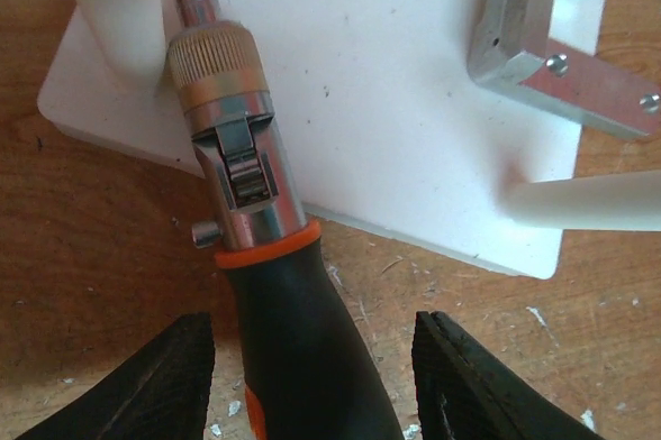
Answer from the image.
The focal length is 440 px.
**Question:** Find the offset of the screwdriver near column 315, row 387 from the fingertip point, expressed in the gripper frame. Tell me briefly.
**Answer:** 0.1 cm right, 1.1 cm down and 0.5 cm back.

